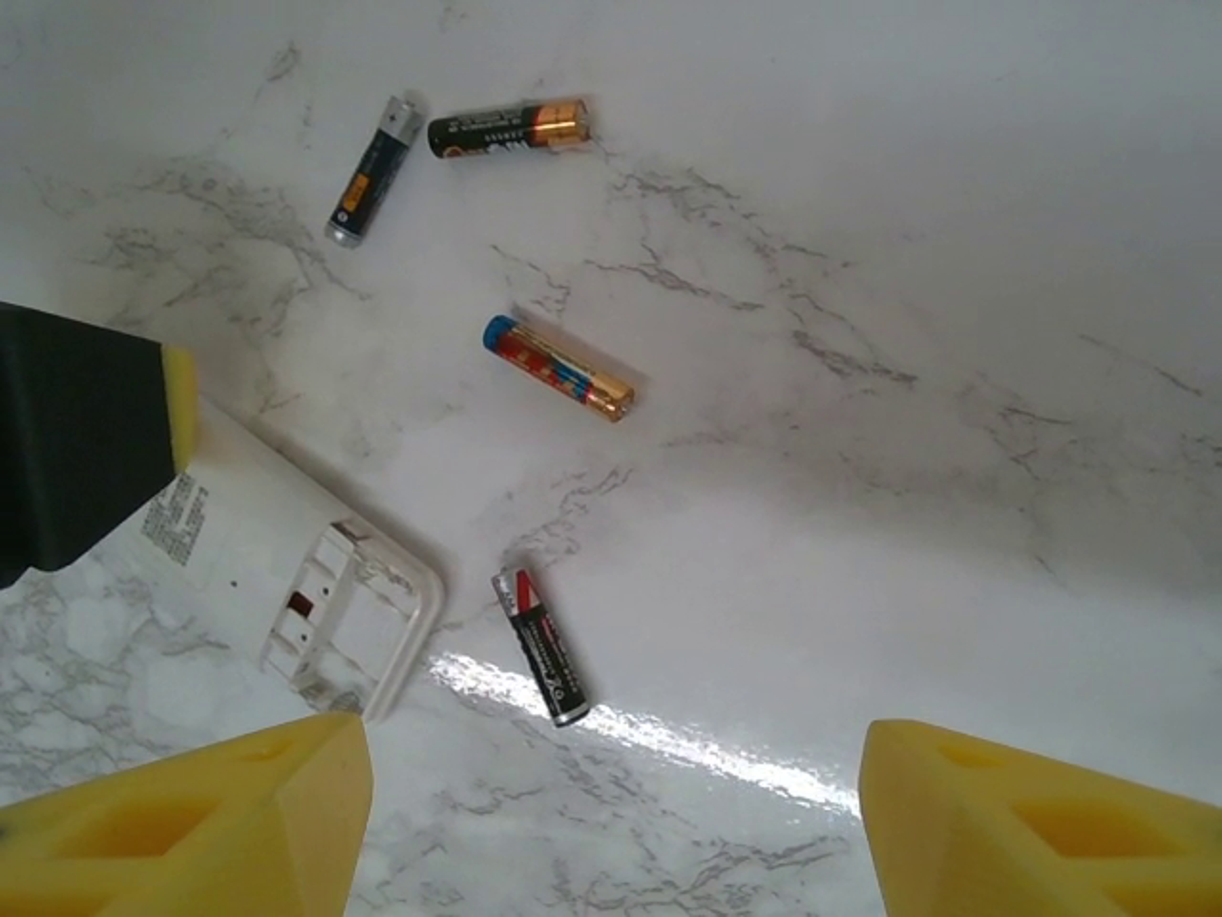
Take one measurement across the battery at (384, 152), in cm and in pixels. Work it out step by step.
True size ~ 4.3 cm
Edge pixels: (339, 243), (410, 101)
Apparent size = sqrt((410 - 339)**2 + (243 - 101)**2) = 159 px
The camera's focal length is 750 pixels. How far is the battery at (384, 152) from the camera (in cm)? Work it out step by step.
Distance from the camera = focal length * true size / apparent size = 750 * 4.3 / 159 = 20.3 cm
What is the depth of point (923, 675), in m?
0.170
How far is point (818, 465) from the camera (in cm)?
17.7
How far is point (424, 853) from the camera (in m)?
0.215
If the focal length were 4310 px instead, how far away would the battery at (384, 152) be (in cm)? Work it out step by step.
Distance from the camera = focal length * true size / apparent size = 4310 * 4.3 / 159 = 116.6 cm
